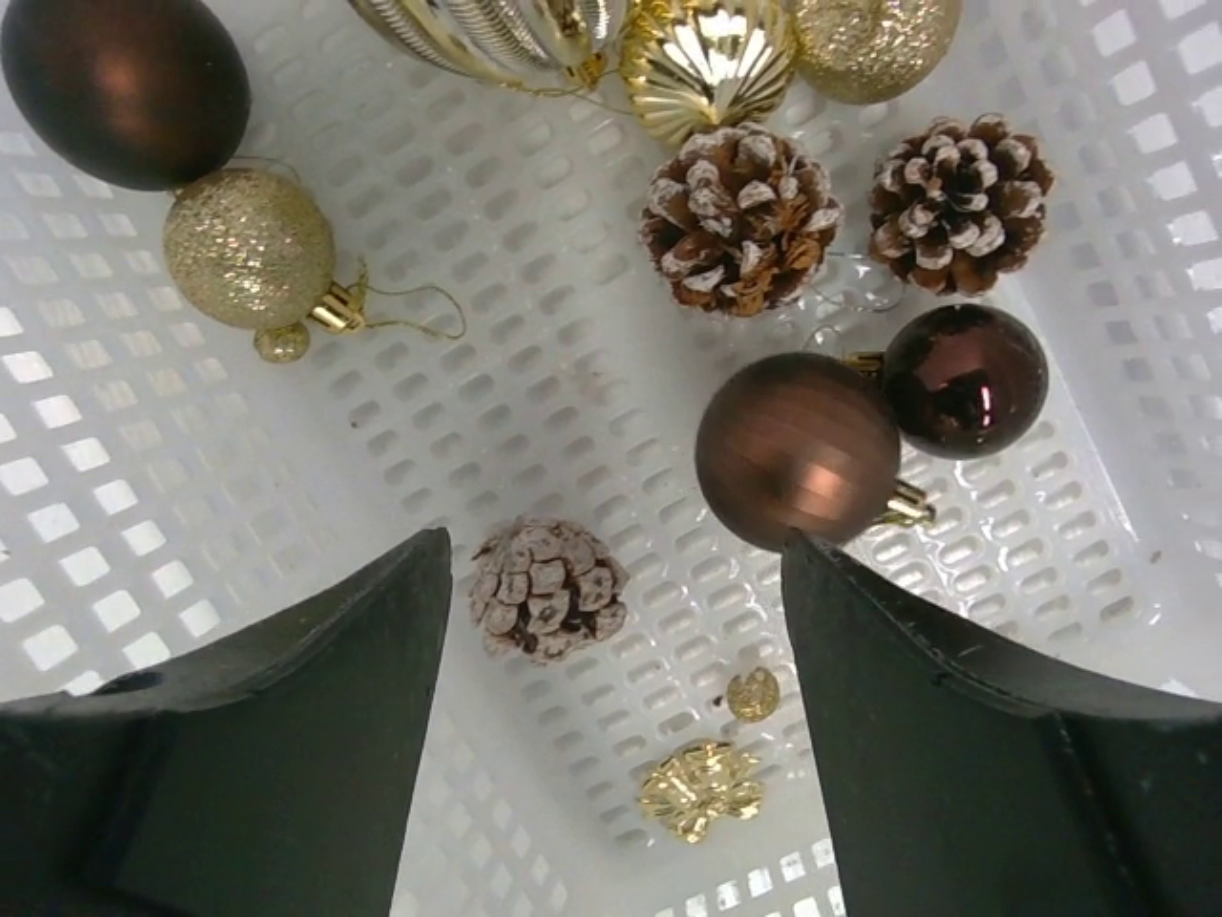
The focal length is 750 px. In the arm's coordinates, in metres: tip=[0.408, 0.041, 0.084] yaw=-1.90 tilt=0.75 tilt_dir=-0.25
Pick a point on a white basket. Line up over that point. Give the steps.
White basket: pixel (193, 486)
Going straight down, the gripper lands at: (633, 493)
Offset right in the image ~ -0.099 m
Offset up in the image ~ 0.008 m
Image right, in the arm's axes = (cos(yaw), sin(yaw)) = (cos(-1.90), sin(-1.90)) = (-0.323, -0.946)
Image up, in the arm's axes = (-sin(yaw), cos(yaw)) = (0.946, -0.323)
Move = offset right * image right + offset up * image up = -0.099 * (-0.323, -0.946) + 0.008 * (0.946, -0.323) = (0.040, 0.091) m
New position = tip + move = (0.408, 0.041) + (0.040, 0.091) = (0.448, 0.132) m
Distance to move = sqrt(0.040**2 + 0.091**2) = 0.099 m
Lined up before moving (within 0.02 m)? 0.099 >= 0.02, so no
